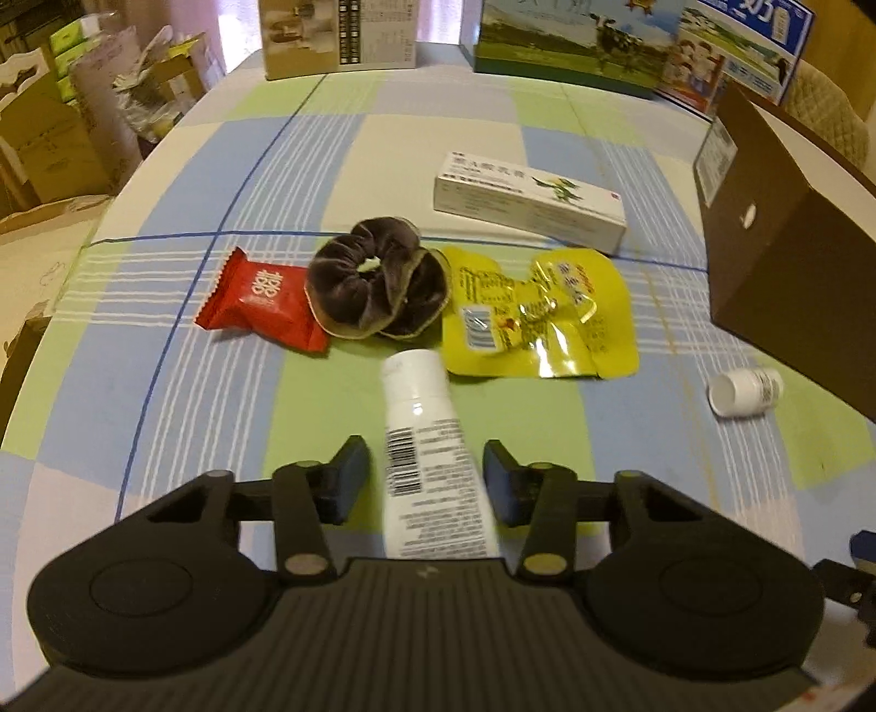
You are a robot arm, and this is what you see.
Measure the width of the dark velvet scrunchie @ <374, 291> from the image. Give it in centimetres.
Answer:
6.8 centimetres
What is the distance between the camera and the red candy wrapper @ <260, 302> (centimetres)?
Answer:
18.5 centimetres
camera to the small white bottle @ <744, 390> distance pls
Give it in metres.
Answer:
0.169 metres
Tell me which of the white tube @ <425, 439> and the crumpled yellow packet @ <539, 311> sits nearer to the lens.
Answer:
the white tube
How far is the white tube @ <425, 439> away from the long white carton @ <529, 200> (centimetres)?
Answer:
16.9 centimetres
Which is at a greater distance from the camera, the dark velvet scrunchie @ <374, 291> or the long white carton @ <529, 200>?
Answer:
the long white carton
